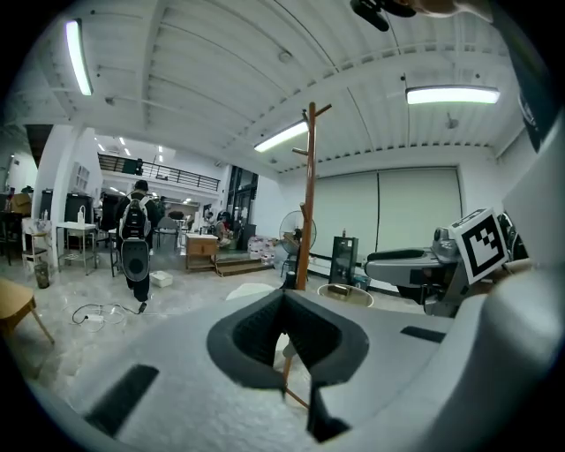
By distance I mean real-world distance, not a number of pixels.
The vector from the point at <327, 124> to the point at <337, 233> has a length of 2.35 m.
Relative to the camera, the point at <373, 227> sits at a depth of 2.53 m.
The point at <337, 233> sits 3.12 m from the camera.
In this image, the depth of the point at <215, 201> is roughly 7.19 m.
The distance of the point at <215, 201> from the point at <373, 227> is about 7.56 m.
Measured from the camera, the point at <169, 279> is 1.63 m away.
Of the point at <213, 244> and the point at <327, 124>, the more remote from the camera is the point at <213, 244>.
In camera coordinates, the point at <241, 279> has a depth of 2.52 m.
